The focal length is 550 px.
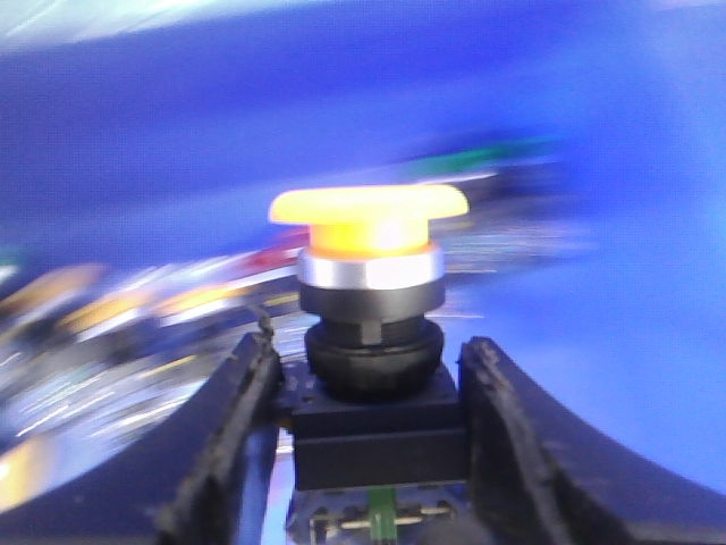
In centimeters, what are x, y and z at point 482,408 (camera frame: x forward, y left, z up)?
(8.9, -1.9, -2.6)

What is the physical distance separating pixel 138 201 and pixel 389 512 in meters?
0.30

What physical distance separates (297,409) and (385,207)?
38 millimetres

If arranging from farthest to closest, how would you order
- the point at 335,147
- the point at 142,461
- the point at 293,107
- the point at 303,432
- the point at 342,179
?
the point at 342,179 > the point at 335,147 > the point at 293,107 > the point at 303,432 > the point at 142,461

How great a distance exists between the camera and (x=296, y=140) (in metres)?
0.33

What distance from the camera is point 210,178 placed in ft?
1.13

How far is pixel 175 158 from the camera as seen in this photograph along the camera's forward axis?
0.32 metres

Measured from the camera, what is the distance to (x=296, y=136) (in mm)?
330

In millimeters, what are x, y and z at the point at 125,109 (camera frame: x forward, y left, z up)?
(273, 116, 67)

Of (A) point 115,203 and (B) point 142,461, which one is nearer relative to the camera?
(B) point 142,461

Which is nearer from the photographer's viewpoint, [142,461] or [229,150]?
[142,461]

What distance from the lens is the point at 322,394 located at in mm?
101

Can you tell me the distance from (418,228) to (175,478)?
57mm

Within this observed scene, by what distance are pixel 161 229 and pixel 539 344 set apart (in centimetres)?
24.9

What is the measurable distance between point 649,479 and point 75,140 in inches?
11.52

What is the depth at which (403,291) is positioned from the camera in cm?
9.6

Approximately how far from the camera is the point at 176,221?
0.36 meters

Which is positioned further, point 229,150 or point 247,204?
point 247,204

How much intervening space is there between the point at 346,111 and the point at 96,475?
279 mm

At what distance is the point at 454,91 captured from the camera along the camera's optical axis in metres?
0.33

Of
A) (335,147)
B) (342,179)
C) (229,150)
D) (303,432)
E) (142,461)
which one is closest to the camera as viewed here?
(142,461)

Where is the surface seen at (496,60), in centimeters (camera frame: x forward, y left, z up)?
(31.0, -7.3, 10.3)

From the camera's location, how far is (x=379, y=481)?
0.310ft
